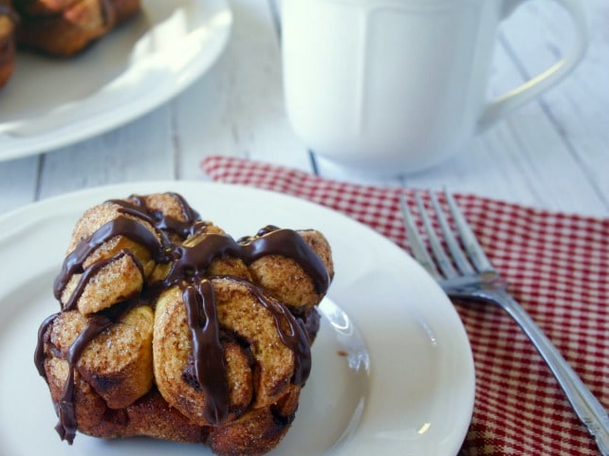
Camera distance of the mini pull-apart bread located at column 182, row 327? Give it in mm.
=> ~401 millimeters
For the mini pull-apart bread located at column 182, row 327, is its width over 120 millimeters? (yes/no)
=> no
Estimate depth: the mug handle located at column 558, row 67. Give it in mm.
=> ~561 millimeters
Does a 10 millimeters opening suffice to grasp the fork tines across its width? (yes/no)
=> no
